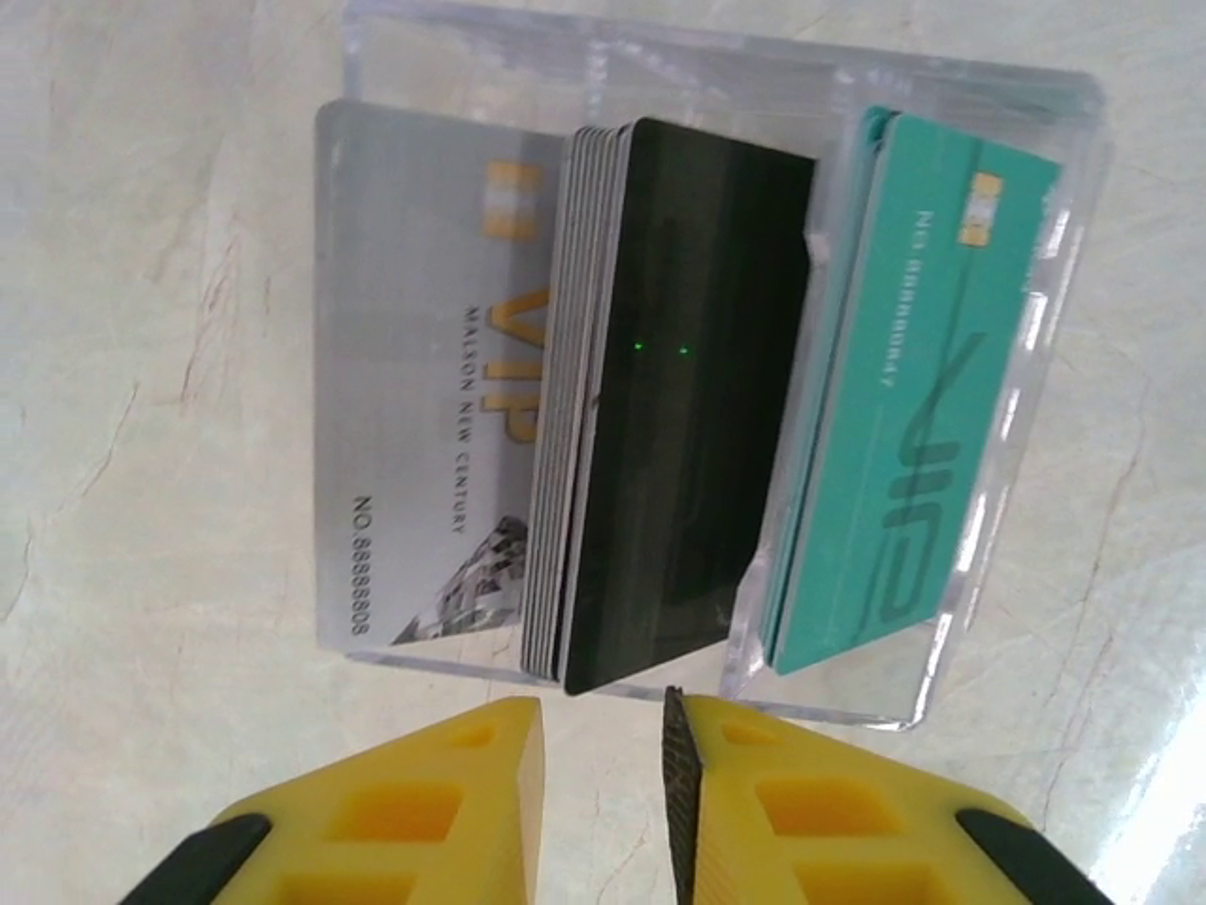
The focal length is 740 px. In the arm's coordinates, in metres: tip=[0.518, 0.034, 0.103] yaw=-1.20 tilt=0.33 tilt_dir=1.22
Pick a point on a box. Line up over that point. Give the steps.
Box: pixel (980, 378)
Where the gripper would land: (651, 627)
Error right in the image ≈ 0.053 m
Error up in the image ≈ 0.037 m
Image right, in the arm's axes = (cos(yaw), sin(yaw)) = (cos(-1.20), sin(-1.20)) = (0.362, -0.932)
Image up, in the arm's axes = (-sin(yaw), cos(yaw)) = (0.932, 0.362)
Move = error right × image right + error up × image up = 0.053 × (0.362, -0.932) + 0.037 × (0.932, 0.362) = (0.054, -0.036) m
New position = tip + move = (0.518, 0.034) + (0.054, -0.036) = (0.572, -0.002) m
Length of the move = √(0.054² + (-0.036)²) = 0.065 m
Lined up to begin with (within 0.02 m)? 0.065 ≥ 0.02, so no
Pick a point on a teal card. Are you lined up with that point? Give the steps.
Teal card: pixel (924, 378)
Where the gripper would land: (651, 627)
Error right in the image ≈ 0.042 m
Error up in the image ≈ 0.038 m
Image right, in the arm's axes = (cos(yaw), sin(yaw)) = (cos(-1.20), sin(-1.20)) = (0.362, -0.932)
Image up, in the arm's axes = (-sin(yaw), cos(yaw)) = (0.932, 0.362)
Move = error right × image right + error up × image up = 0.042 × (0.362, -0.932) + 0.038 × (0.932, 0.362) = (0.051, -0.025) m
New position = tip + move = (0.518, 0.034) + (0.051, -0.025) = (0.569, 0.009) m
Length of the move = √(0.051² + (-0.025)²) = 0.057 m
Lined up (within 0.02 m)? 0.057 ≥ 0.02, so no
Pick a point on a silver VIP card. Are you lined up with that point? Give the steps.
Silver VIP card: pixel (424, 359)
Where the gripper would land: (651, 627)
Error right in the image ≈ -0.034 m
Error up in the image ≈ 0.044 m
Image right, in the arm's axes = (cos(yaw), sin(yaw)) = (cos(-1.20), sin(-1.20)) = (0.362, -0.932)
Image up, in the arm's axes = (-sin(yaw), cos(yaw)) = (0.932, 0.362)
Move = error right × image right + error up × image up = -0.034 × (0.362, -0.932) + 0.044 × (0.932, 0.362) = (0.029, 0.048) m
New position = tip + move = (0.518, 0.034) + (0.029, 0.048) = (0.547, 0.082) m
Length of the move = √(0.029² + 0.048²) = 0.056 m
Lined up (within 0.02 m)? 0.056 ≥ 0.02, so no
